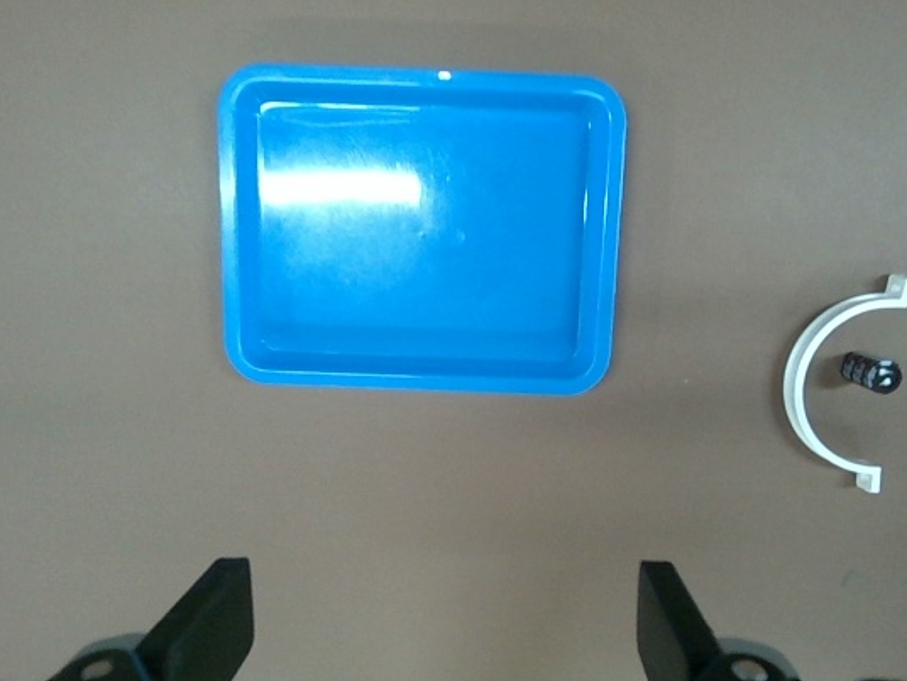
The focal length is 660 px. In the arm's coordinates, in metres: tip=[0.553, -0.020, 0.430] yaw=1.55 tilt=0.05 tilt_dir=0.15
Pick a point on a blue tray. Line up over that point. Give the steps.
Blue tray: pixel (422, 219)
Where the gripper would land: (471, 354)
Error right in the image ≈ -0.040 m
Error up in the image ≈ 0.120 m
Image right, in the arm's axes = (cos(yaw), sin(yaw)) = (cos(1.55), sin(1.55)) = (0.021, 1.000)
Image up, in the arm's axes = (-sin(yaw), cos(yaw)) = (-1.000, 0.021)
Move = error right × image right + error up × image up = -0.040 × (0.021, 1.000) + 0.120 × (-1.000, 0.021) = (-0.121, -0.037) m
New position = tip + move = (0.553, -0.020) + (-0.121, -0.037) = (0.432, -0.057) m
Length of the move = √((-0.121)² + (-0.037)²) = 0.127 m
Lined up before the move (within 0.02 m)? 0.127 ≥ 0.02, so no
